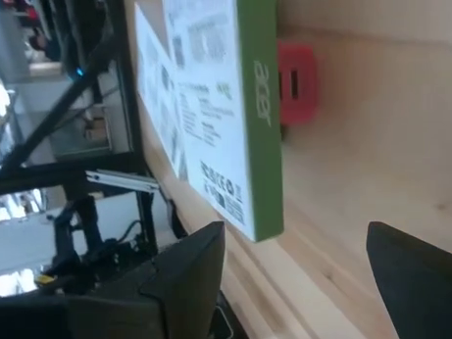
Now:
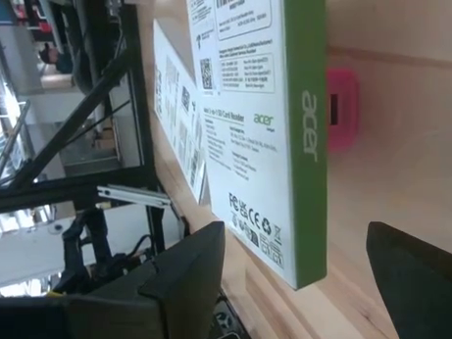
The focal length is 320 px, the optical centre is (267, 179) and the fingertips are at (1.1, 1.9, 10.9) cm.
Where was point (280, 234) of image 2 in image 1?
[240, 192]
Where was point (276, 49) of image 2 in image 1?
[230, 21]
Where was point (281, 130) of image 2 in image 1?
[237, 97]
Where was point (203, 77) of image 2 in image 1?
[176, 54]
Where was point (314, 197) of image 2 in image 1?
[269, 158]
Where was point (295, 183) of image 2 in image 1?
[250, 144]
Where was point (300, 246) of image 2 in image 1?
[257, 202]
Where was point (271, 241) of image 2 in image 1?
[234, 201]
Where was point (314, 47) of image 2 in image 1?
[264, 20]
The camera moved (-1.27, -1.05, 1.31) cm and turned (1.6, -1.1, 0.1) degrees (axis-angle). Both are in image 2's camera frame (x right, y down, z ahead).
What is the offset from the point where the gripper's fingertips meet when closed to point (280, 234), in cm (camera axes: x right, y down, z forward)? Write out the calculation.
In image 1: (240, 192)
Lens distortion: small
Without the rotation = (240, 192) rotated by (-1.6, 1.1, -0.1) degrees = (246, 201)
Disparity in x = 246 - 280 = -34 px
Pixels from centre = 246 - 267 = -21 px
Depth = (focal length * move right - pixels from centre * move ahead) / disparity = (320 * (-1.27) - (-21) * 1.31) / (-34) = (-406.4 - (-27.51)) / (-34) = -378.89 / (-34) = 11.1 cm
Right of the camera = (x - centre x) * depth / focal length = (280 - 267) * 11.1 / 320 = 0.5 cm
Down from the camera = (y - centre y) * depth / focal length = (234 - 179) * 11.1 / 320 = 1.9 cm
Offset = (right, down, depth) - fingertips = (0.5, 1.9, 11.1) - (1.1, 1.9, 10.9) = (-0.6, 0.0, 0.2) cm
If I closed now, would that point be between the fingertips? yes
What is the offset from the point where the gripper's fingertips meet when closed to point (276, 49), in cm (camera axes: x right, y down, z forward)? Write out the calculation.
In image 1: (230, 21)
Lens distortion: small
Without the rotation = (230, 21) rotated by (-1.6, 1.1, -0.1) degrees = (236, 32)
Disparity in x = 236 - 276 = -40 px
Pixels from centre = 236 - 267 = -31 px
Depth = (focal length * move right - pixels from centre * move ahead) / disparity = (320 * (-1.27) - (-31) * 1.31) / (-40) = (-406.4 - (-40.61)) / (-40) = -365.79 / (-40) = 9.1 cm
Right of the camera = (x - centre x) * depth / focal length = (276 - 267) * 9.1 / 320 = 0.3 cm
Down from the camera = (y - centre y) * depth / focal length = (49 - 179) * 9.1 / 320 = -3.7 cm
Offset = (right, down, depth) - fingertips = (0.3, -3.7, 9.1) - (1.1, 1.9, 10.9) = (-0.8, -5.6, -1.8) cm
If I closed now, would that point be between the fingertips? no
